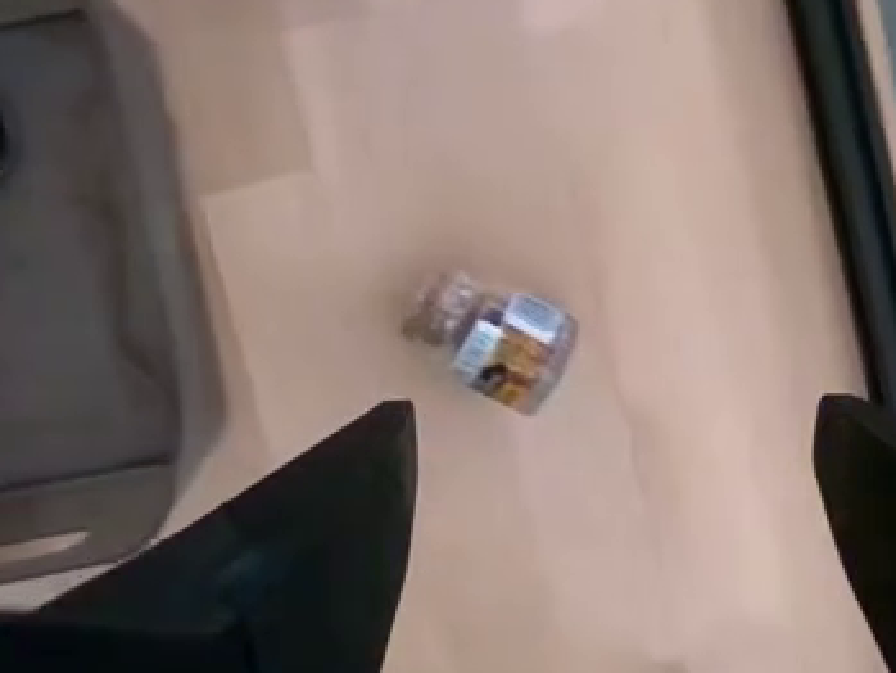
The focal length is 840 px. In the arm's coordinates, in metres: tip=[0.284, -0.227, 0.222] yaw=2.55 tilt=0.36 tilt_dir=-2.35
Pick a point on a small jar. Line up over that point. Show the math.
Small jar: at (494, 337)
Spot straight below the gripper: (515, 353)
Offset right in the image ≈ -0.008 m
Offset up in the image ≈ 0.005 m
Image right, in the arm's axes = (cos(yaw), sin(yaw)) = (cos(2.55), sin(2.55)) = (-0.830, 0.558)
Image up, in the arm's axes = (-sin(yaw), cos(yaw)) = (-0.558, -0.830)
Move = offset right × image right + offset up × image up = -0.008 × (-0.830, 0.558) + 0.005 × (-0.558, -0.830) = (0.004, -0.009) m
Target = tip + move = (0.284, -0.227) + (0.004, -0.009) = (0.288, -0.236) m
Length of the move = √(0.004² + (-0.009)²) = 0.010 m
Already lined up (within 0.02 m)? 0.010 < 0.02, so yes
